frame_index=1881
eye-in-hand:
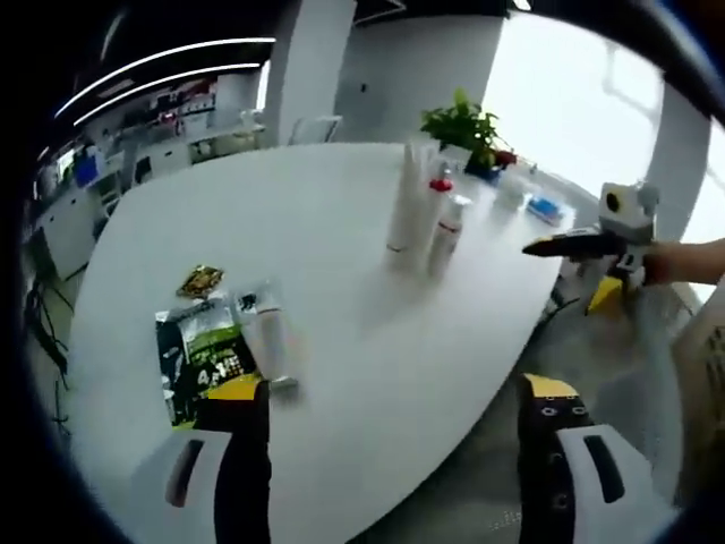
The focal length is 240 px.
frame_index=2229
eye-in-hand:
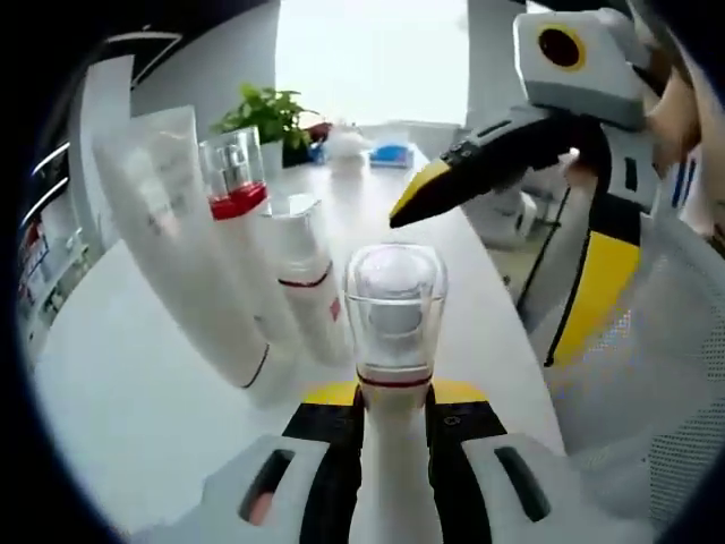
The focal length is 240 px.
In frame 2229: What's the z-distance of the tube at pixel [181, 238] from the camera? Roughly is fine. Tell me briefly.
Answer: I'd estimate 7 cm.
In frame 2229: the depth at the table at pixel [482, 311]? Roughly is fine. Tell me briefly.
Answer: It's 22 cm away.
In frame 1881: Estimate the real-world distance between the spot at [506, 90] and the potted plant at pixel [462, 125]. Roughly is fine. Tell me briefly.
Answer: Just about 158 cm.
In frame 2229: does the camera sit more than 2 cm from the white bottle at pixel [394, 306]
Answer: yes
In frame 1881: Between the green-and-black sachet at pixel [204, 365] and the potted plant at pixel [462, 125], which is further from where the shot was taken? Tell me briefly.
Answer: Farther: the potted plant
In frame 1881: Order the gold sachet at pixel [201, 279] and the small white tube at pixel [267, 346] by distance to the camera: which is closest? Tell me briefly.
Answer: The small white tube is closer.
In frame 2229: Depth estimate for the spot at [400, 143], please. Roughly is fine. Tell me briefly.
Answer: Estimated at 74 cm.
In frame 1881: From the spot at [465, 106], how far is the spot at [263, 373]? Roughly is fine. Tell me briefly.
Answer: It's about 118 cm.
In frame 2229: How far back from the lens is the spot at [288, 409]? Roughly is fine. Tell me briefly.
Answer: The spot at [288, 409] sits about 14 cm away.
